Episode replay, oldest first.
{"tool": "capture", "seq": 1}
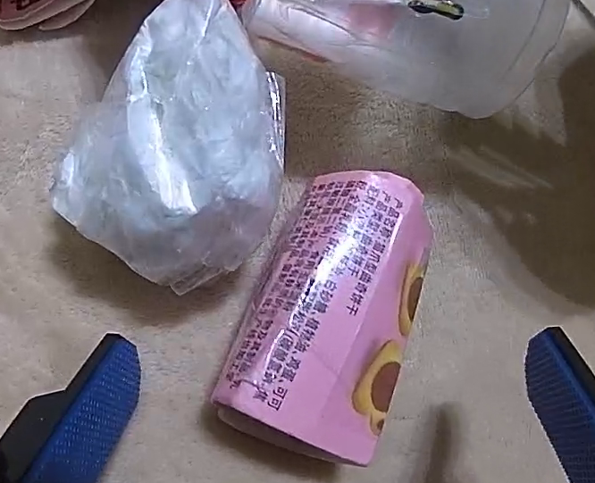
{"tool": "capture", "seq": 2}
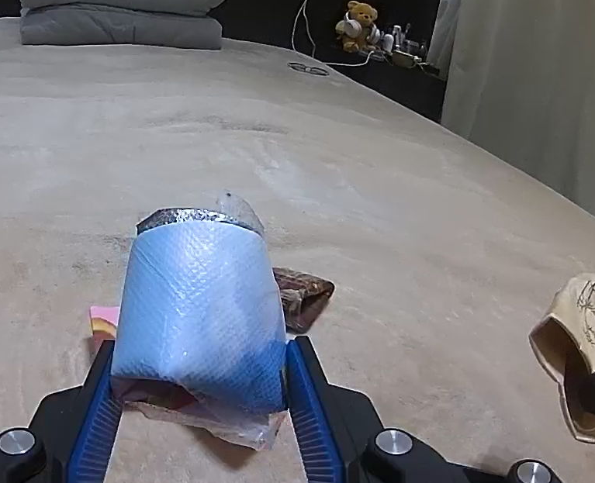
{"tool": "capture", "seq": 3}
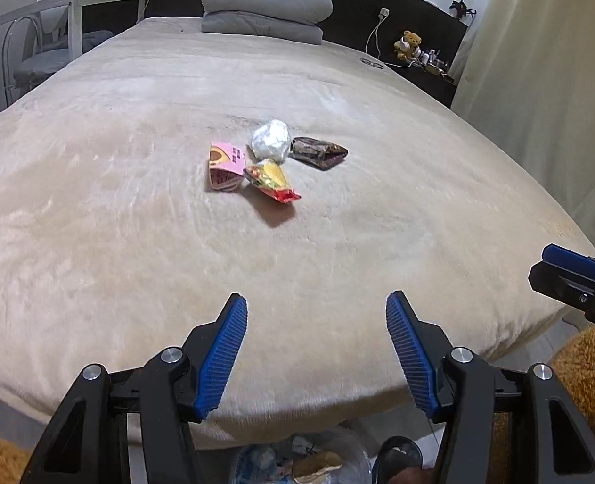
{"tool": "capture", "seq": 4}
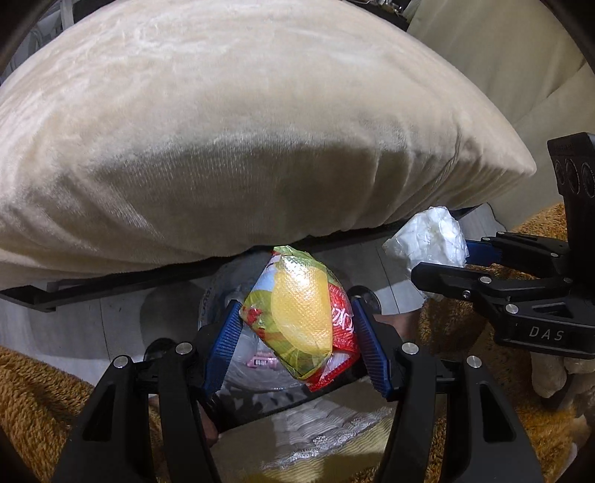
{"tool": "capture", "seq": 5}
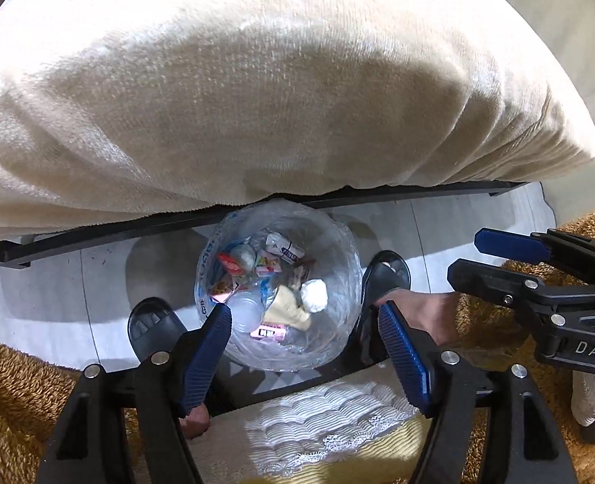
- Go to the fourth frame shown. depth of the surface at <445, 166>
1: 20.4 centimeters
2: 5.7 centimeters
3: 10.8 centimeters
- 1: 20.4 centimeters
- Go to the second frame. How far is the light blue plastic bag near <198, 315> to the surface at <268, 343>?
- 1.8 centimeters
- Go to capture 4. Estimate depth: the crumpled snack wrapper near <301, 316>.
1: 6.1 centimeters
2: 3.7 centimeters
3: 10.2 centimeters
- 3: 10.2 centimeters
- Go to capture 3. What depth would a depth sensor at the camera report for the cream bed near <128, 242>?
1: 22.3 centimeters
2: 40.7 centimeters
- 1: 22.3 centimeters
